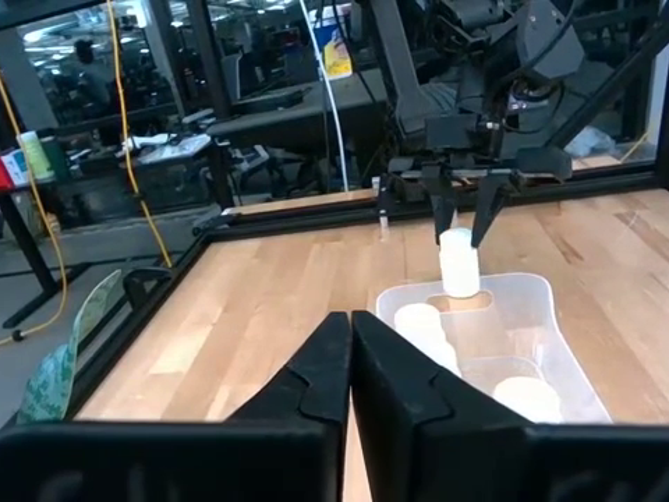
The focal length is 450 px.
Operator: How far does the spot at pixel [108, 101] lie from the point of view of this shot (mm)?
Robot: 3275
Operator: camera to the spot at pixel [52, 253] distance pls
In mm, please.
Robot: 3189
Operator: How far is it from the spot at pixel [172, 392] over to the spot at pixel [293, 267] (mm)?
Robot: 262
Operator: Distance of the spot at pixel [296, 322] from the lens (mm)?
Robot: 527
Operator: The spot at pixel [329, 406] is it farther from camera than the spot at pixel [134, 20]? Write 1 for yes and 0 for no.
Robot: 0
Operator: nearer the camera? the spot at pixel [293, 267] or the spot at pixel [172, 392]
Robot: spot at pixel [172, 392]
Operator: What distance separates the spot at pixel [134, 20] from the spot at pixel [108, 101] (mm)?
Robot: 607
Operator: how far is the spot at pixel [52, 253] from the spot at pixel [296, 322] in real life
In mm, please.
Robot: 3353
